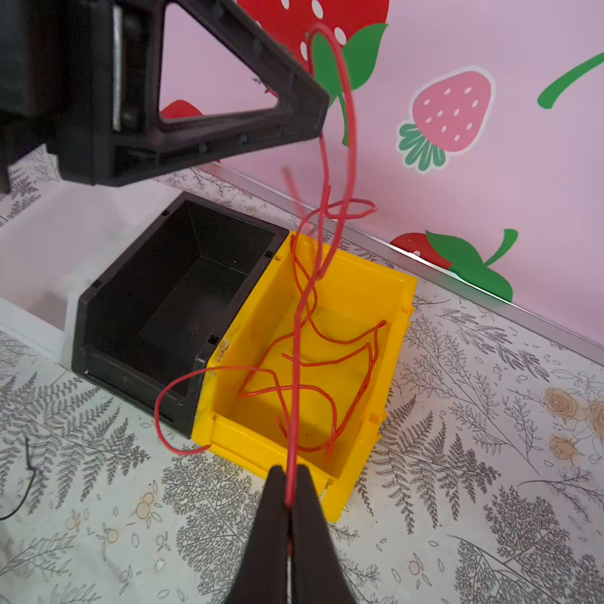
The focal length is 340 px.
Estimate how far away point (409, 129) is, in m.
0.338
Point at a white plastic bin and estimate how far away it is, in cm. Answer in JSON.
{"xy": [45, 256], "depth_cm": 35.3}
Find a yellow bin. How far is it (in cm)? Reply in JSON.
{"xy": [367, 294], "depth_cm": 31.2}
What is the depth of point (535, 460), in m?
0.282
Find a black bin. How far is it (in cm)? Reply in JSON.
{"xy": [159, 309], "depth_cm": 35.4}
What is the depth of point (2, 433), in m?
0.288
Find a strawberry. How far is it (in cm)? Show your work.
Position in the image: (454, 101)
Opposite edges: (413, 101), (479, 135)
Apparent size = √((479 - 413)² + (135 - 101)²) = 74 px
Physical size ≈ 6.7 cm
Depth = focal length · physical size / apparent size = 340 · 6.7 / 74 = 30.8 cm
